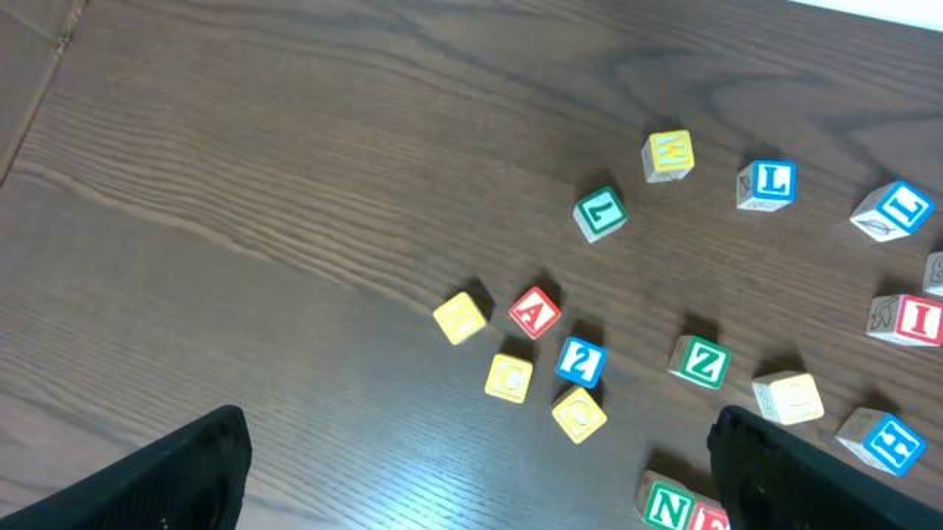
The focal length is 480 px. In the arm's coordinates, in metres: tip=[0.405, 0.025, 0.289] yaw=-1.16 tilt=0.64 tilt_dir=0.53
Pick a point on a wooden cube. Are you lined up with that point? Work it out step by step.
Wooden cube: pixel (905, 317)
Going straight down, the gripper lands at: (502, 373)
Error right in the image: about 0.283 m
Error up in the image: about 0.043 m
Image right, in the arm's axes = (cos(yaw), sin(yaw)) = (cos(-1.16), sin(-1.16)) = (0.399, -0.917)
Image up, in the arm's axes = (-sin(yaw), cos(yaw)) = (0.917, 0.399)
Move = error right * image right + error up * image up = 0.283 * (0.399, -0.917) + 0.043 * (0.917, 0.399) = (0.152, -0.242) m
Target = tip + move = (0.405, 0.025) + (0.152, -0.242) = (0.557, -0.217) m
Distance to move = sqrt(0.152^2 + (-0.242)^2) = 0.286 m
Lined up (within 0.02 m)? 0.286 >= 0.02, so no
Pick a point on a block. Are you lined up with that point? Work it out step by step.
Block: pixel (892, 214)
Going straight down, the gripper lands at: (502, 373)
Error right in the image: about 0.282 m
Error up in the image: about 0.117 m
Image right, in the arm's axes = (cos(yaw), sin(yaw)) = (cos(-1.16), sin(-1.16)) = (0.399, -0.917)
Image up, in the arm's axes = (-sin(yaw), cos(yaw)) = (0.917, 0.399)
Move = error right * image right + error up * image up = 0.282 * (0.399, -0.917) + 0.117 * (0.917, 0.399) = (0.220, -0.212) m
Target = tip + move = (0.405, 0.025) + (0.220, -0.212) = (0.625, -0.187) m
Distance to move = sqrt(0.220^2 + (-0.212)^2) = 0.306 m
Lined up (within 0.02 m)? 0.306 >= 0.02, so no
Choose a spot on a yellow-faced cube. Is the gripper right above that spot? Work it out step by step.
Yellow-faced cube: pixel (581, 418)
Going straight down, the gripper lands at: (502, 373)
Error right in the image: about 0.057 m
Error up in the image: about -0.031 m
Image right, in the arm's axes = (cos(yaw), sin(yaw)) = (cos(-1.16), sin(-1.16)) = (0.399, -0.917)
Image up, in the arm's axes = (-sin(yaw), cos(yaw)) = (0.917, 0.399)
Move = error right * image right + error up * image up = 0.057 * (0.399, -0.917) + (-0.031) * (0.917, 0.399) = (-0.006, -0.065) m
Target = tip + move = (0.405, 0.025) + (-0.006, -0.065) = (0.399, -0.040) m
Distance to move = sqrt((-0.006)^2 + (-0.065)^2) = 0.065 m
Lined up (within 0.02 m)? 0.065 >= 0.02, so no
